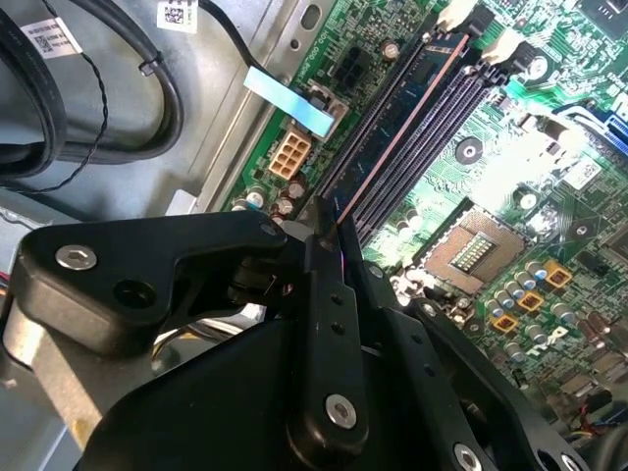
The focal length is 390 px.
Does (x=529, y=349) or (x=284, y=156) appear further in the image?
(x=529, y=349)

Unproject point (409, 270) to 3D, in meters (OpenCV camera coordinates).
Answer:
(0.049, 0.018, 0.199)

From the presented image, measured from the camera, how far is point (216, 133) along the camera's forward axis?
0.582ft

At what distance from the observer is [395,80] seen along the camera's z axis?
0.148 metres

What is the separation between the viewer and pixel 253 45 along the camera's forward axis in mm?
159

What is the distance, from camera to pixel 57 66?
0.533ft

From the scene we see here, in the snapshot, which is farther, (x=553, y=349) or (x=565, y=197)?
(x=553, y=349)

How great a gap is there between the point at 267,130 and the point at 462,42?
81 mm

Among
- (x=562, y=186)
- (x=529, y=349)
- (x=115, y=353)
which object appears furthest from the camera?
(x=529, y=349)

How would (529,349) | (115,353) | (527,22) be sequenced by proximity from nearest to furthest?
(115,353) < (527,22) < (529,349)

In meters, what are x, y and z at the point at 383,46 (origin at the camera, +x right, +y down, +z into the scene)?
(0.026, -0.069, 0.141)

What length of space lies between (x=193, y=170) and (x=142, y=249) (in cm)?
11.4

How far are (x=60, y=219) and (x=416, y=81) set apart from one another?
17.0 cm

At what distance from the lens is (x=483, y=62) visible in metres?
0.138

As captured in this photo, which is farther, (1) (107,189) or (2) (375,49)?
(1) (107,189)

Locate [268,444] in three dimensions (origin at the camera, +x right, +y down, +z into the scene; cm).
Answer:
(-0.7, 3.3, 6.1)

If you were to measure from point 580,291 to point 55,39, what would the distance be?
275mm

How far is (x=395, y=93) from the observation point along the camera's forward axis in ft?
0.495

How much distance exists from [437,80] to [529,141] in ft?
0.181

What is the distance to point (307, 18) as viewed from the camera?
0.152 meters

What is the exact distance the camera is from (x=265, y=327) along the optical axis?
85 millimetres

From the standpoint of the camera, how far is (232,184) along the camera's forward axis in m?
0.177

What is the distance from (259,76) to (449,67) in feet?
0.231
